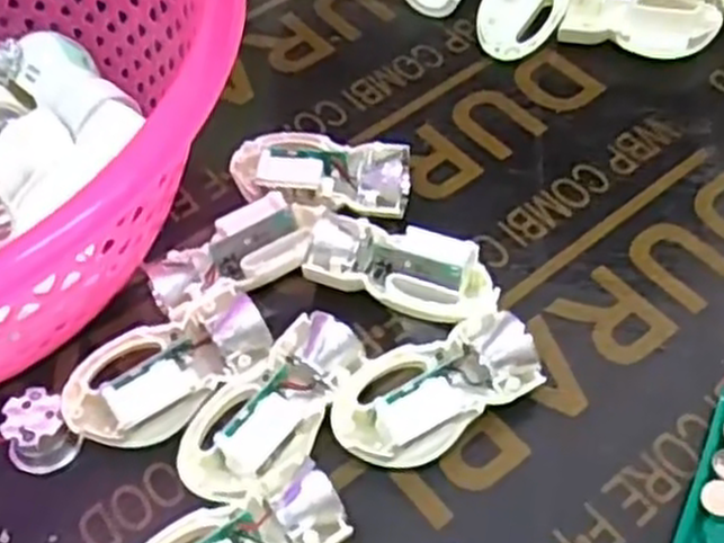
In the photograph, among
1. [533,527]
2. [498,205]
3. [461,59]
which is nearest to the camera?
[533,527]

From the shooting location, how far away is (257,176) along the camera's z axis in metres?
0.332

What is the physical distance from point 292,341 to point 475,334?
0.060 m

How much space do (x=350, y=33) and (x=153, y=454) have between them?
0.215 metres

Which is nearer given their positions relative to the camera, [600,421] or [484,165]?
[600,421]

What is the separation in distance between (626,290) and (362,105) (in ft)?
0.452

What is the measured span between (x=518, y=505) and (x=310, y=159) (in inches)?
5.71

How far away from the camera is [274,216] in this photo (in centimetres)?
31.9

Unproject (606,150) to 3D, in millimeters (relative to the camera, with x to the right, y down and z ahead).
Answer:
(98, -48, 356)

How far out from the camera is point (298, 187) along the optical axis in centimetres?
33.1

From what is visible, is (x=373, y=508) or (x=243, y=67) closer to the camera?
(x=373, y=508)

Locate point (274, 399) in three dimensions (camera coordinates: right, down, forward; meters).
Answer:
(-0.027, 0.039, 0.279)

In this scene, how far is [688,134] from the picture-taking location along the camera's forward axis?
0.356m

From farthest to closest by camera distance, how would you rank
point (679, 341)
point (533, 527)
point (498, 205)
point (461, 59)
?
point (461, 59)
point (498, 205)
point (679, 341)
point (533, 527)

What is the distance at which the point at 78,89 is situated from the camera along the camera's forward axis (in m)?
0.356

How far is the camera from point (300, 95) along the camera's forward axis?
39.2 centimetres

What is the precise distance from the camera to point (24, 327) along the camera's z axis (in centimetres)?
25.9

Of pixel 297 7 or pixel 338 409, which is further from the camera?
pixel 297 7

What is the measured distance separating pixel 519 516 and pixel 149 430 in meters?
0.118

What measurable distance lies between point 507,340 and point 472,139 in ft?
0.358

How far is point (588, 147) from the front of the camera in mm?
357

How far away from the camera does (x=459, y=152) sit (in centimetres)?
36.0

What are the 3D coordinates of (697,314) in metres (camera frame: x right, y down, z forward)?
(0.117, 0.015, 0.308)
